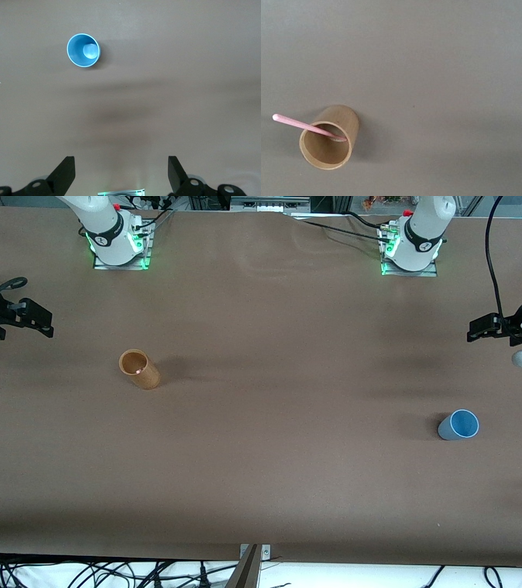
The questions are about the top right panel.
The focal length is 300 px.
Is the spot at <361, 135> or is the thin pink chopstick at pixel <299, 125> the farther one from the camera? -> the spot at <361, 135>
Can you tell how far the spot at <494, 63> is from the camera? (Unit: centimetres) A rough figure will do. -> ~57 centimeters
what's the real distance the spot at <329, 92> to the thin pink chopstick at pixel <299, 125>
(Unit: centimetres) A rough figure will do. -> ~17 centimeters
In this picture, how far from the camera is the spot at <273, 108>? (Unit: centimetres) A rough figure will do. -> ~58 centimeters
I want to know how far the spot at <276, 167> is from the camera. (Unit: centimetres) A rough figure will do. -> ~60 centimeters
the depth at the spot at <329, 92>? (Unit: centimetres) A rough figure will do. -> ~58 centimeters
Checking: how far is the spot at <372, 129> from my camera right now? (Unit: centimetres) A rough figure will do. -> ~59 centimeters
